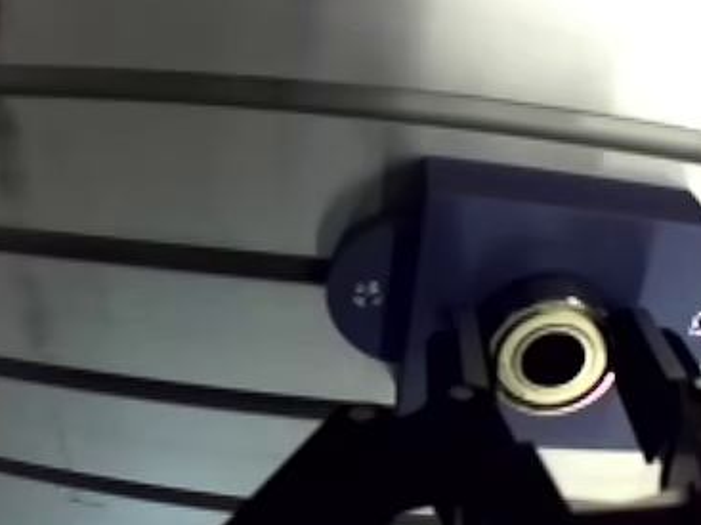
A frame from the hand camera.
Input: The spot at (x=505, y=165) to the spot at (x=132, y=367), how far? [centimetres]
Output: 13.1 cm
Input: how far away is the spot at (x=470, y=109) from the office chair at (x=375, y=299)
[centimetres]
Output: Not in frame
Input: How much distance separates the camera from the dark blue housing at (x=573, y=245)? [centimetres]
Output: 17.0 cm
